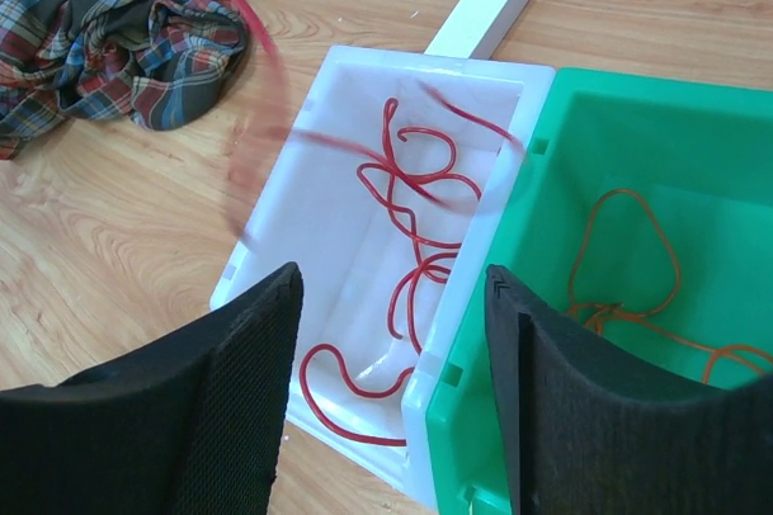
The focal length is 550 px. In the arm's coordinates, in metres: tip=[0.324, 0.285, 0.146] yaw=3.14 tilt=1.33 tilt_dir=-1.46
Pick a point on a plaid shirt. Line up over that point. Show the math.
Plaid shirt: at (102, 36)
Where the gripper would land: (465, 321)
Offset right in the picture ≈ -0.306 m
Offset up in the picture ≈ 0.263 m
Picture right, in the arm's axes = (cos(yaw), sin(yaw)) = (cos(3.14), sin(3.14)) = (-1.000, 0.002)
Picture up, in the arm's axes = (-sin(yaw), cos(yaw)) = (-0.002, -1.000)
Move = offset right · picture right + offset up · picture up = -0.306 · (-1.000, 0.002) + 0.263 · (-0.002, -1.000) = (0.305, -0.264) m
Target = tip + move = (0.324, 0.285) + (0.305, -0.264) = (0.629, 0.021) m
Length of the move = √(0.305² + (-0.264)²) = 0.403 m
Lined up to begin with (within 0.02 m)? 0.403 ≥ 0.02, so no
